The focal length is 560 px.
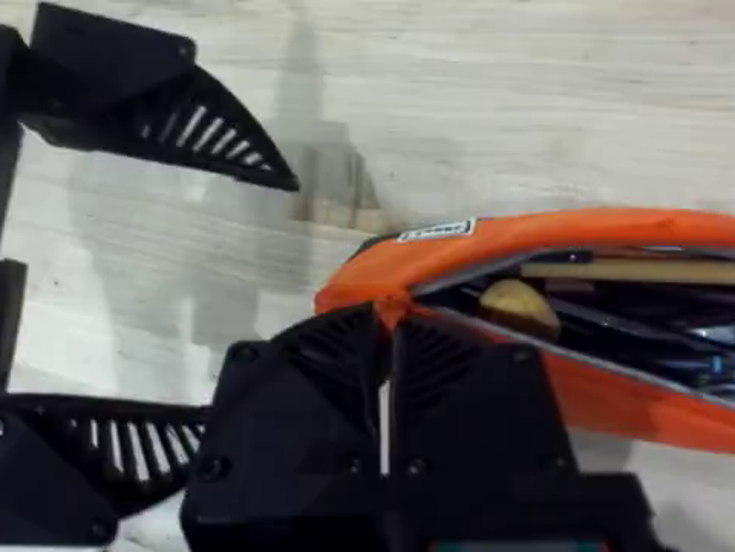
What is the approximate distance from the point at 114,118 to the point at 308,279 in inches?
6.40

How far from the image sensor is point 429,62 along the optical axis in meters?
0.33

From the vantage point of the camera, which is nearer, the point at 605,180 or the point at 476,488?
the point at 476,488

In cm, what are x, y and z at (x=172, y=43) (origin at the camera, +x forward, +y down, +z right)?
(20.4, -8.5, -7.1)

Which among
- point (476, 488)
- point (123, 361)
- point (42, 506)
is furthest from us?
point (123, 361)

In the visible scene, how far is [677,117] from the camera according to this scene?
28.5 cm

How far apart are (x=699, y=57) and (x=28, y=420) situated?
1.107ft

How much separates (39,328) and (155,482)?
0.26 metres

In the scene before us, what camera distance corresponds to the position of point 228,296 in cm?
36.1

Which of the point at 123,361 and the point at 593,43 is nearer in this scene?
the point at 593,43

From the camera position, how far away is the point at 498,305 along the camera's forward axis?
0.21 m

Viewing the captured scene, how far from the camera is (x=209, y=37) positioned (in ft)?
1.23

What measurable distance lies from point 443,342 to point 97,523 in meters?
0.13

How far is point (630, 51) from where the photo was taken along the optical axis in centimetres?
29.3

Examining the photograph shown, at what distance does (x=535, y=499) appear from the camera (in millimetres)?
99

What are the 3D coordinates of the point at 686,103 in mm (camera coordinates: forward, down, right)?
(284, -89, 164)

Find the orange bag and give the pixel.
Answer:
[602, 244]

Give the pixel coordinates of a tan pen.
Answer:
(663, 272)

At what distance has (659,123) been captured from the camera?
0.29m
